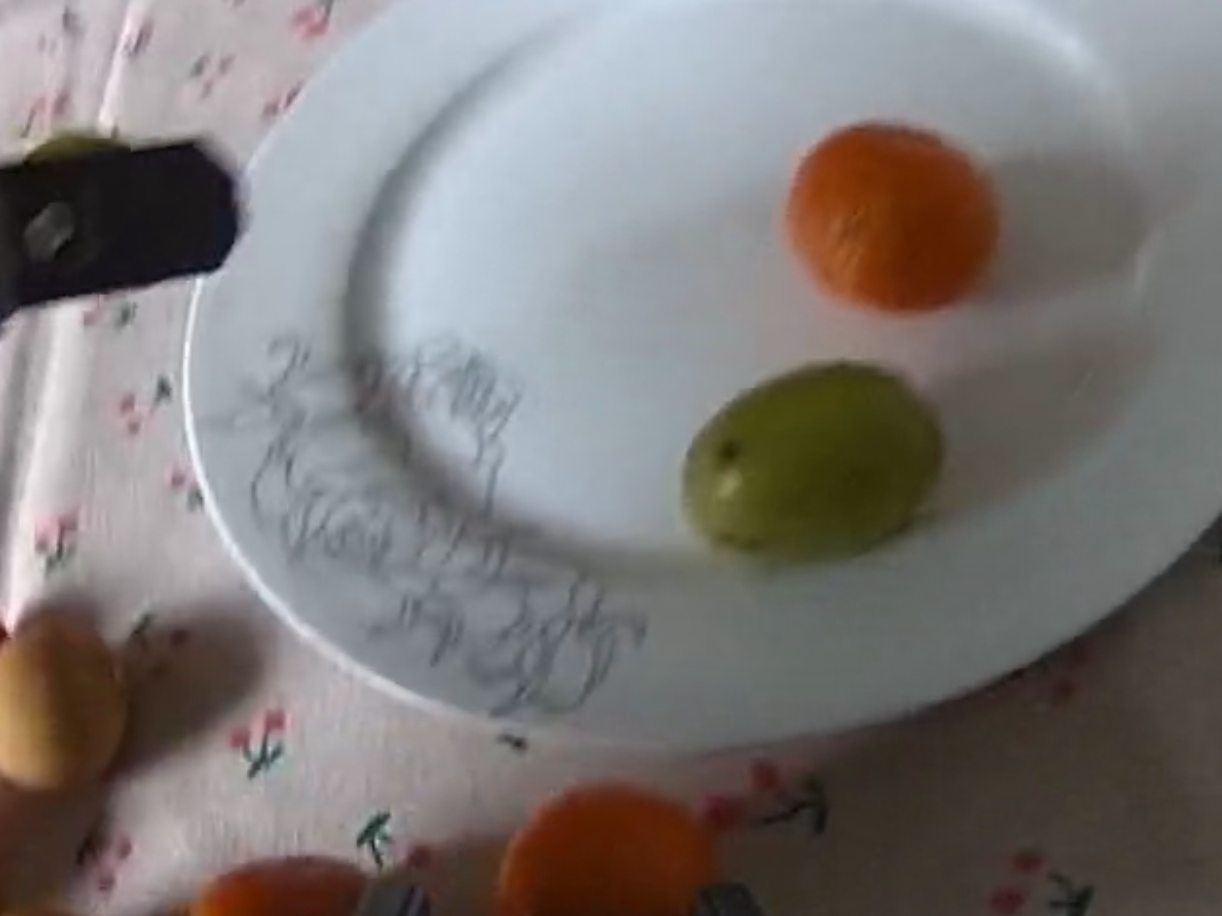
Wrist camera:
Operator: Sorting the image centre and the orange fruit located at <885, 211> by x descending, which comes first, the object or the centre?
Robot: the object
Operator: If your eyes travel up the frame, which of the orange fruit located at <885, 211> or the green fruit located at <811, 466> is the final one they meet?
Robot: the orange fruit
